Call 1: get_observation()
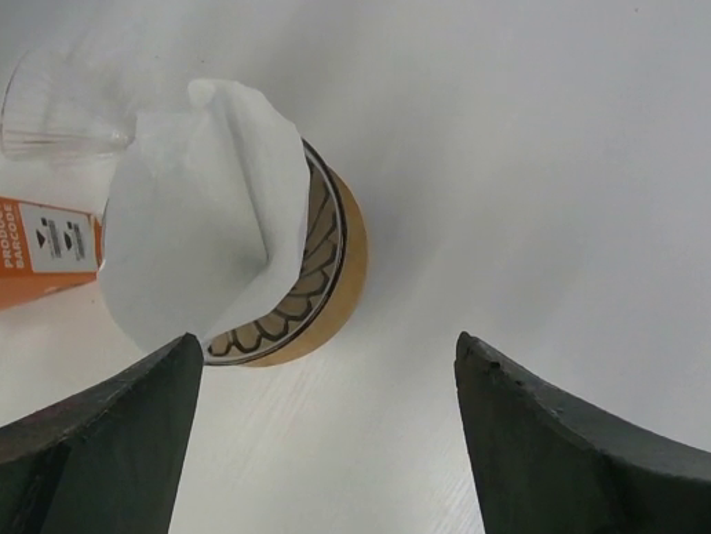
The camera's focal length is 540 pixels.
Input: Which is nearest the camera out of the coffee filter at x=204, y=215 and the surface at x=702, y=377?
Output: the coffee filter at x=204, y=215
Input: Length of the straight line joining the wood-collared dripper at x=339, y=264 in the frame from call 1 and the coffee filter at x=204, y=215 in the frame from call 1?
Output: about 3 inches
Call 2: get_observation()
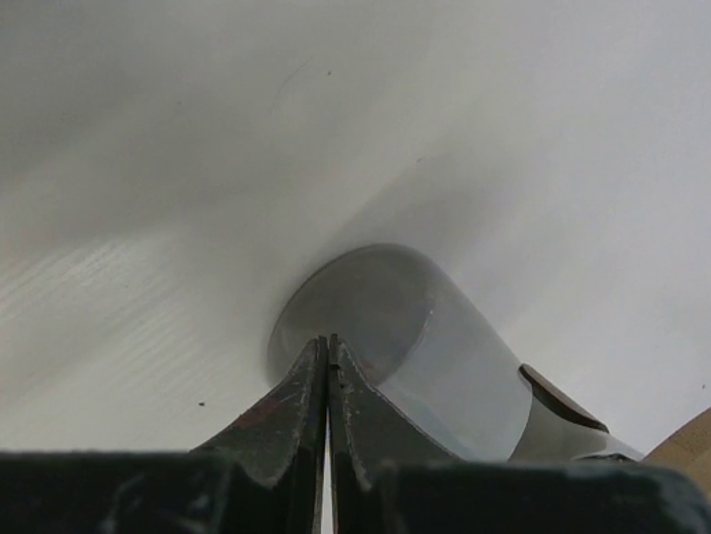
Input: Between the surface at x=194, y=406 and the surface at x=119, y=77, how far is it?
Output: about 5 inches
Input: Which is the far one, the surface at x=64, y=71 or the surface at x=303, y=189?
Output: the surface at x=303, y=189
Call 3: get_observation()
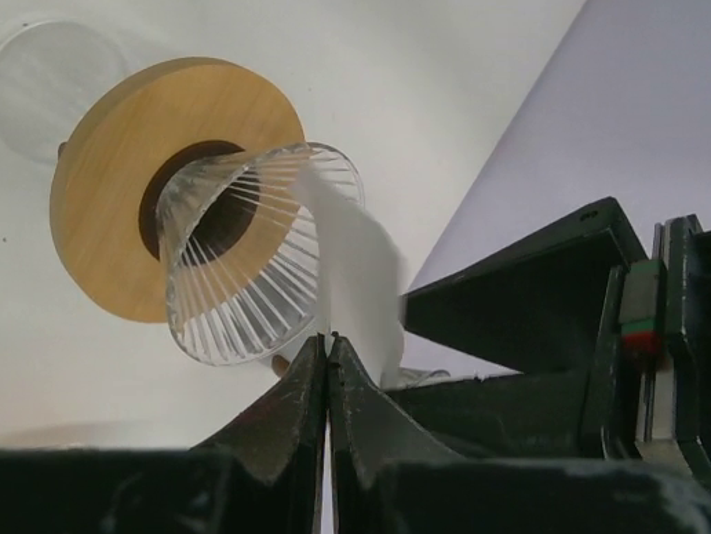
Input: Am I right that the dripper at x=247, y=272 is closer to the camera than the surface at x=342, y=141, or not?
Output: yes
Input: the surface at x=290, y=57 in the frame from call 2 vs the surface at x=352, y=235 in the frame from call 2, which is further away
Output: the surface at x=352, y=235 in the frame from call 2
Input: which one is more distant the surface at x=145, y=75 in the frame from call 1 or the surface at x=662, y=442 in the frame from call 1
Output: the surface at x=145, y=75 in the frame from call 1
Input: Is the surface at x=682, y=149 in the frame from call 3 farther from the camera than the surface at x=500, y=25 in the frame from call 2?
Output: yes
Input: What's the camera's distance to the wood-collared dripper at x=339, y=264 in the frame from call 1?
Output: about 9 inches
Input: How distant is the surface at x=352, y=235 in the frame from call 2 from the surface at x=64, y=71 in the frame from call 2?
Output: about 4 inches
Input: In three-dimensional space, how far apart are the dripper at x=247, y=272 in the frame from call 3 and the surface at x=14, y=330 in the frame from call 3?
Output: about 8 inches
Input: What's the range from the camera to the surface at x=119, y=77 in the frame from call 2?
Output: about 6 inches
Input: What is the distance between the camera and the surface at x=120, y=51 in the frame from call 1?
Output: about 18 inches
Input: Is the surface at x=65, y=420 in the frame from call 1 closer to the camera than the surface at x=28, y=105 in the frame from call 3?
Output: yes
